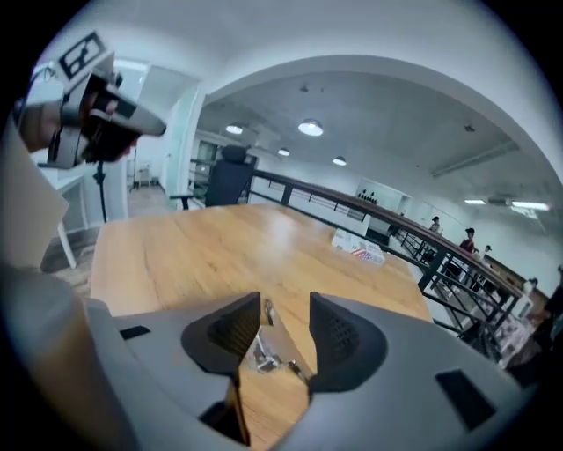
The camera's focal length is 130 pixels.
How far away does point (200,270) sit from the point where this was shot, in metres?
0.270 metres

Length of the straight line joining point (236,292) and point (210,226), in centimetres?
30.4 centimetres

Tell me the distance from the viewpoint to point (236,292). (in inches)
9.9 inches

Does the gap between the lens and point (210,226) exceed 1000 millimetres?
no

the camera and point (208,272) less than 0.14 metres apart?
no

